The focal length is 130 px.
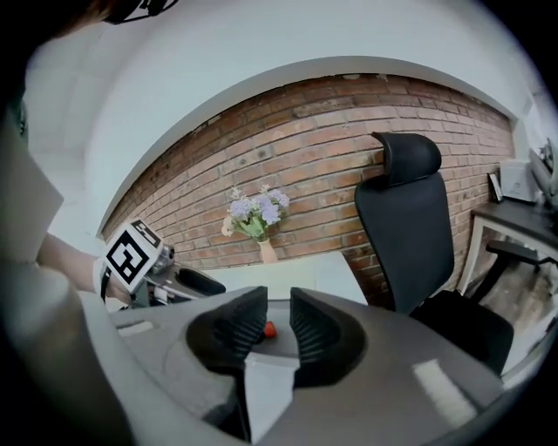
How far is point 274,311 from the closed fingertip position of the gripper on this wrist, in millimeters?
260

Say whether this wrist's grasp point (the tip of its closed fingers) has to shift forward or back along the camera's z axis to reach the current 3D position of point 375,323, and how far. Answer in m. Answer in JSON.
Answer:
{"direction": "back", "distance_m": 0.061}

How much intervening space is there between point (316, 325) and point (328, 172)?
48.3cm

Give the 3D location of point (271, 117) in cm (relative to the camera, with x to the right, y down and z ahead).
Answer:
(-3.5, -41.2, 43.0)

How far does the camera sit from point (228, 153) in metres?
0.495

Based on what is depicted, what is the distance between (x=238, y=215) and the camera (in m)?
0.459

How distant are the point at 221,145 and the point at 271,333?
0.664 meters

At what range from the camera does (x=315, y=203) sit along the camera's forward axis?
1.600 feet

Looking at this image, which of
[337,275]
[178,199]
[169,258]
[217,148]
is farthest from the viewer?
[178,199]

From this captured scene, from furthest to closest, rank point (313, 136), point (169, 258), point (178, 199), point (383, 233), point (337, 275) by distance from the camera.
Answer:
1. point (178, 199)
2. point (313, 136)
3. point (337, 275)
4. point (383, 233)
5. point (169, 258)

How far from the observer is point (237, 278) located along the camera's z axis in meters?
0.521

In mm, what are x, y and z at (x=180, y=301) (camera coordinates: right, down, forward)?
(-139, 109, 141)

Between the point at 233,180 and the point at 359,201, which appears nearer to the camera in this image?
the point at 359,201

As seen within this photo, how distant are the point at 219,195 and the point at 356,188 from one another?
526mm

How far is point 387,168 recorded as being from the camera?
0.901ft

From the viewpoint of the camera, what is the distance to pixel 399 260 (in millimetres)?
287

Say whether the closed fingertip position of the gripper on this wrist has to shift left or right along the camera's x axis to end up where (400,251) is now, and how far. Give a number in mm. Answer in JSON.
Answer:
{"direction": "right", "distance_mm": 343}

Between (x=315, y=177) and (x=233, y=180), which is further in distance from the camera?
(x=233, y=180)

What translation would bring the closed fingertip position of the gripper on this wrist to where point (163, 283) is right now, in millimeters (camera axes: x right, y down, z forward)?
(-153, 29, 29)

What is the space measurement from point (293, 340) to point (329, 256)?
1.131 ft

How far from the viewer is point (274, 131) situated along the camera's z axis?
44.5cm

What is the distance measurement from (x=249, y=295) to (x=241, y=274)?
513 millimetres

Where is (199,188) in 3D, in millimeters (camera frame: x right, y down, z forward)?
(-387, -165, 559)

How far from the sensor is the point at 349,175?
0.441 m

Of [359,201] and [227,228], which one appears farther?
[227,228]

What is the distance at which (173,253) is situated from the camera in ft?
0.619

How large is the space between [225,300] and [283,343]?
23.9 centimetres
